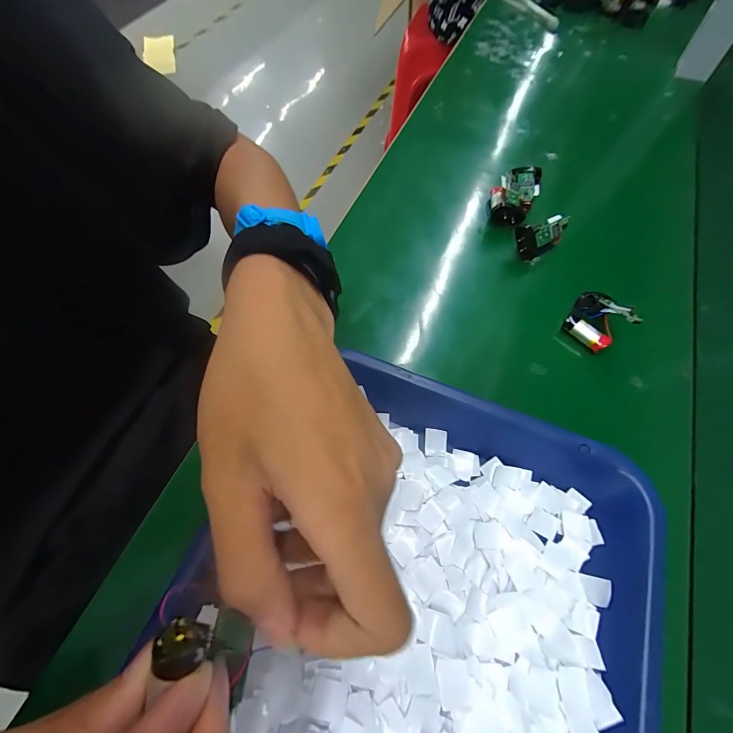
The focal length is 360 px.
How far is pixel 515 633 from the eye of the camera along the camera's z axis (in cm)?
20.5

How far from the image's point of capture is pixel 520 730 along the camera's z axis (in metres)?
0.176

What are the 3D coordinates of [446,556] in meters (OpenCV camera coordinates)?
(0.050, 0.118, 0.223)

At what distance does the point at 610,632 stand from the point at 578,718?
0.150 feet

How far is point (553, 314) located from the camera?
0.833m

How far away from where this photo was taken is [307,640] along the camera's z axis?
0.393ft

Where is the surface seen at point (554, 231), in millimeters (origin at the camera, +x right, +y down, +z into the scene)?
(173, -125, 329)

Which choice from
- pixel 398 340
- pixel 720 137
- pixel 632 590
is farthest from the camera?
pixel 720 137

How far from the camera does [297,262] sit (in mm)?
179

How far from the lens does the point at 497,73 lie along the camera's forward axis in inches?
20.24

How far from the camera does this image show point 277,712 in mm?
177

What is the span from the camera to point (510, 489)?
246 mm

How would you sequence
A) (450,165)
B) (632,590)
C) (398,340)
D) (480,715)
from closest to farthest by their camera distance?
(480,715)
(632,590)
(398,340)
(450,165)

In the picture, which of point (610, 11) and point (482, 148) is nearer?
point (482, 148)

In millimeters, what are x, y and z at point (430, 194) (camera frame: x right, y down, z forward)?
(70, -187, 391)

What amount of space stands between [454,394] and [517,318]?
0.733 meters

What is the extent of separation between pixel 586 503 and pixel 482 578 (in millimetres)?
92

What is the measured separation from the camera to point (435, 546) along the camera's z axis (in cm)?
22.5

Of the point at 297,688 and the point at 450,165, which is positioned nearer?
the point at 297,688

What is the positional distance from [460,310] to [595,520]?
0.775 meters

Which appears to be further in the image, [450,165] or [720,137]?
[720,137]

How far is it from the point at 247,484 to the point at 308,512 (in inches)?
1.03

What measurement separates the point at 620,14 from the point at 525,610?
86.7 cm
